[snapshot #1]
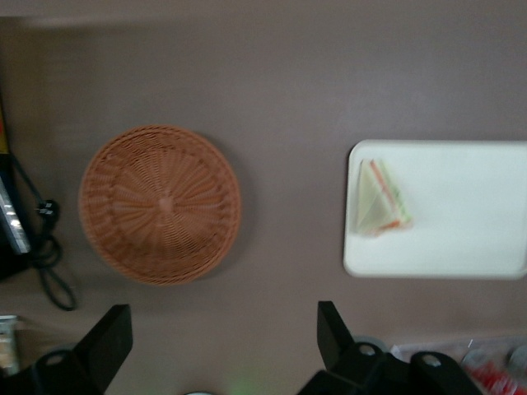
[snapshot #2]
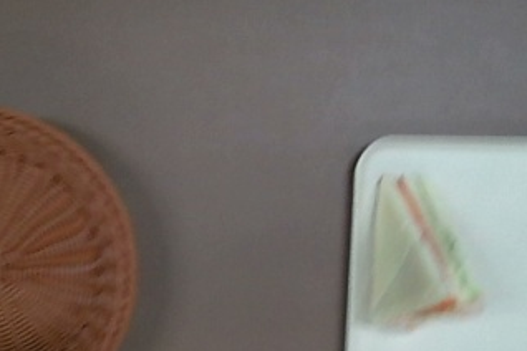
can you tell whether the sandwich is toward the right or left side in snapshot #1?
right
